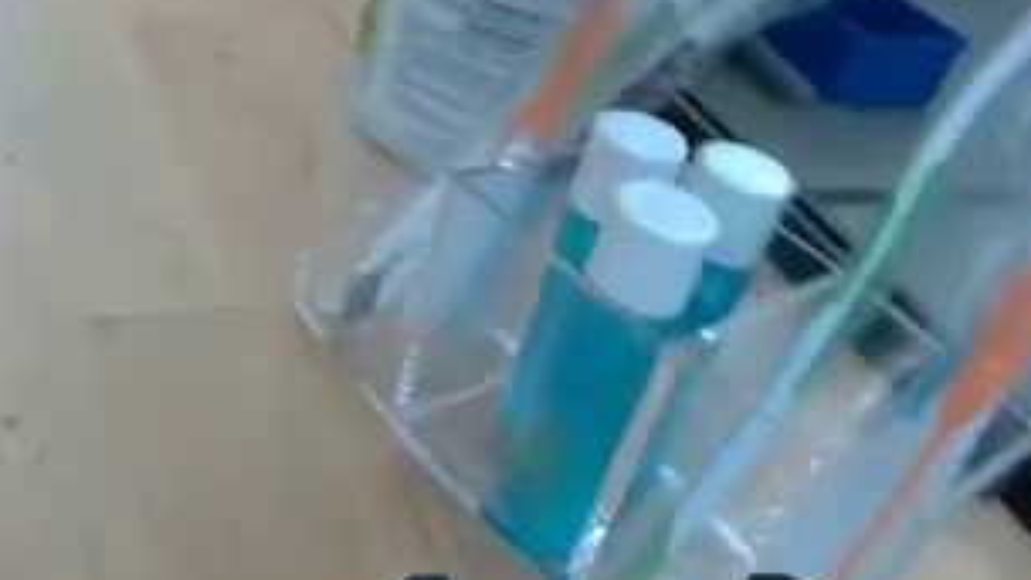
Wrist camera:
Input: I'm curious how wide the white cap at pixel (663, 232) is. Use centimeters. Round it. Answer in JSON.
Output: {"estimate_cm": 2}
